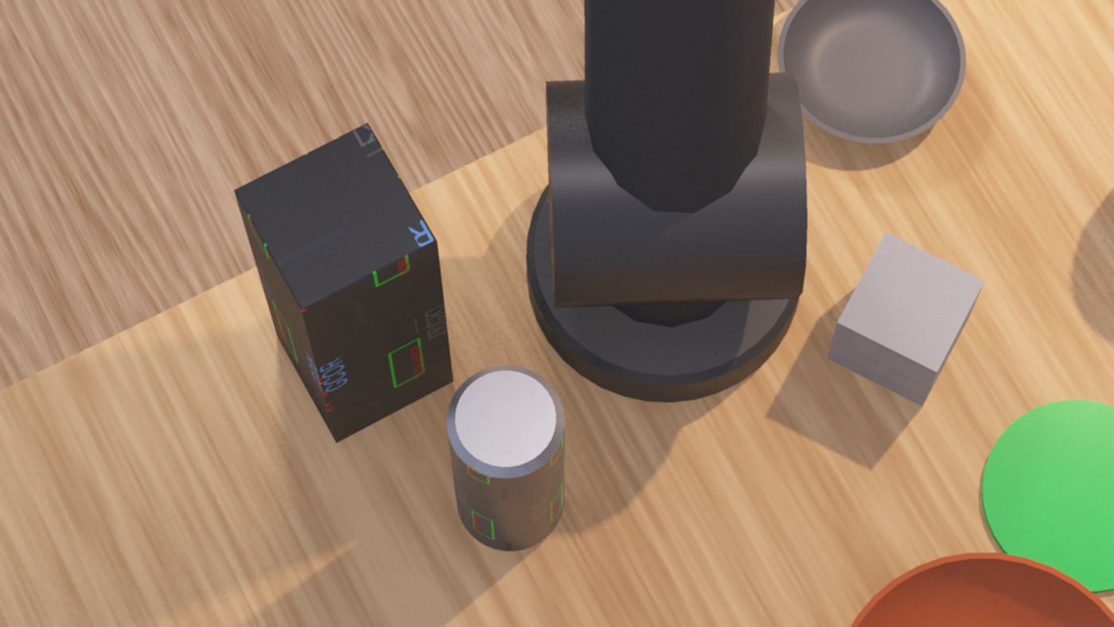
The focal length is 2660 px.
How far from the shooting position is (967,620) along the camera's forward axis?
4.212ft

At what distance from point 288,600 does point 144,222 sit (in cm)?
85.8

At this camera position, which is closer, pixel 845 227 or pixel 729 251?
pixel 729 251

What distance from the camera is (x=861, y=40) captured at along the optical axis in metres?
1.394

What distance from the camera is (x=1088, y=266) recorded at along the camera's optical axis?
1.354 metres

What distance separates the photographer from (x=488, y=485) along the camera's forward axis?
3.923 feet

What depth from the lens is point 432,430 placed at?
132.5 cm

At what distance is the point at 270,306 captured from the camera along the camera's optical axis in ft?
4.228

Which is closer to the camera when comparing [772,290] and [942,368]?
[772,290]

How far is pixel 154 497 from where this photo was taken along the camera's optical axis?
4.306 feet

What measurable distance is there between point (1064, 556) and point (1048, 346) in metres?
0.110

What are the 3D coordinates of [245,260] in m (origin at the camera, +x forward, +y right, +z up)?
(2.092, -0.245, 0.042)

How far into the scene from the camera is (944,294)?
1.292 metres

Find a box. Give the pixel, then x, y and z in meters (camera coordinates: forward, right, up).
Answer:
[350,280], at (1.146, -0.089, 0.014)

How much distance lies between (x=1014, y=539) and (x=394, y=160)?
0.923m

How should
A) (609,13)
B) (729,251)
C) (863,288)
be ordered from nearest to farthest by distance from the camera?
1. (609,13)
2. (729,251)
3. (863,288)

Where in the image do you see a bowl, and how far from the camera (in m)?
(873, 65), 1.389 m

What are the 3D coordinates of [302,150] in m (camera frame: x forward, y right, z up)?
(2.124, -0.203, 0.130)

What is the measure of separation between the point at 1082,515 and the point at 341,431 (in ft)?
1.201
